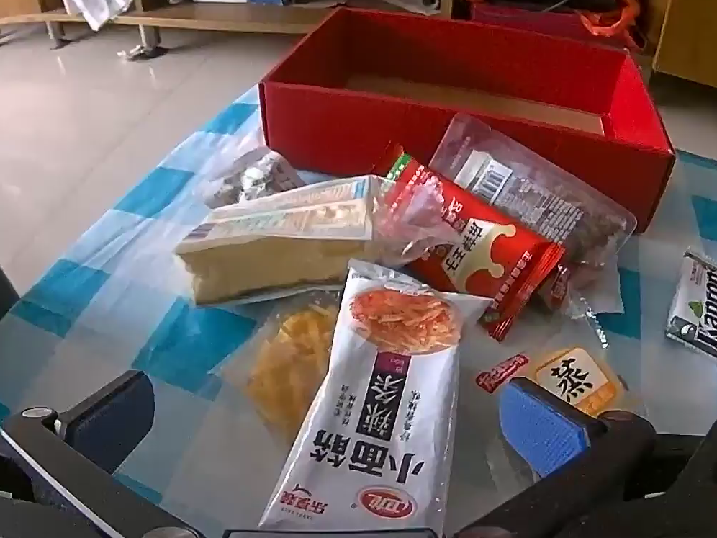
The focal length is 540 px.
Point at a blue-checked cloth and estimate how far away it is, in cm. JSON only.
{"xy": [109, 309], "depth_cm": 31.5}
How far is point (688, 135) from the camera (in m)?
0.891
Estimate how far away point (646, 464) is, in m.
0.080
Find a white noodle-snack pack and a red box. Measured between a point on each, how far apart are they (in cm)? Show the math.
White noodle-snack pack: pixel (369, 462), depth ~ 20.5 cm
Red box: pixel (314, 117), depth ~ 36.1 cm
Difference across the image ~ 18.0 cm
Depth difference = 36.1 - 20.5 = 15.6 cm
Total distance = sqrt(difference across the image**2 + depth difference**2) = sqrt(18.0**2 + 15.6**2) = 23.8 cm
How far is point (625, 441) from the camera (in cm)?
8.2
